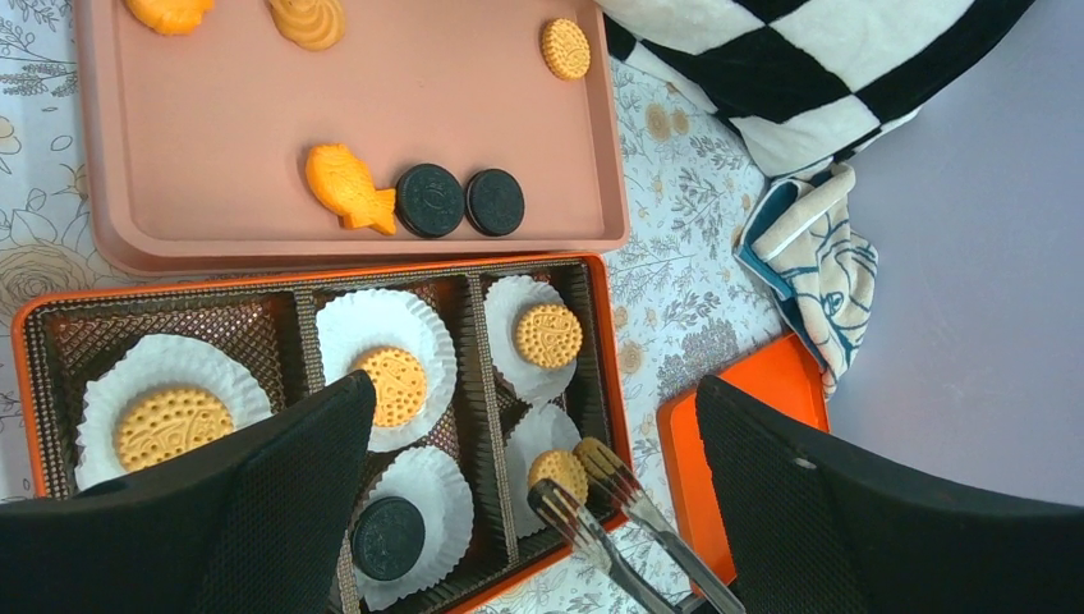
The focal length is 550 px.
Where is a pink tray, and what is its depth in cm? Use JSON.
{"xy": [255, 104], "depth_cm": 29.5}
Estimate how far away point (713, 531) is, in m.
0.564
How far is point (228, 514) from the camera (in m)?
0.079
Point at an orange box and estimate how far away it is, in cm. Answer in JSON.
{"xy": [614, 385], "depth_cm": 40.9}
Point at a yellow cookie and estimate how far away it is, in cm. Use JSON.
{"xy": [556, 467], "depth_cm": 37.4}
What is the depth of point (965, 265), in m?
0.645
